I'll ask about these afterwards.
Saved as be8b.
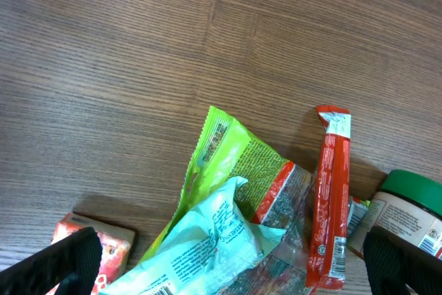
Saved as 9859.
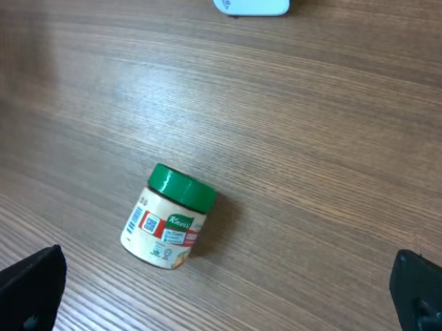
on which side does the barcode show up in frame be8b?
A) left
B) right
B)
